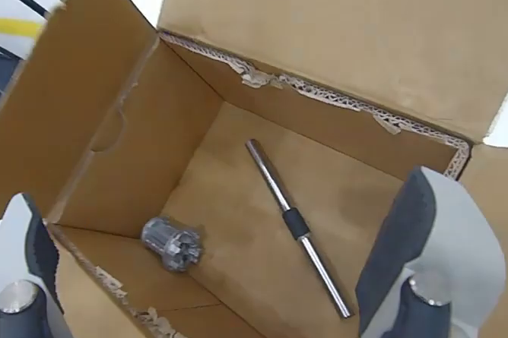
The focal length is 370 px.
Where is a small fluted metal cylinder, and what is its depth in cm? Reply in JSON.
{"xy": [173, 249], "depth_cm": 40.0}
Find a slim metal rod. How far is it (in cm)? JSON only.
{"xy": [296, 227], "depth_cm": 39.1}
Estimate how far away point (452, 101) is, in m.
0.229
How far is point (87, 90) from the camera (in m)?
0.347
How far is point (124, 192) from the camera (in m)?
0.427
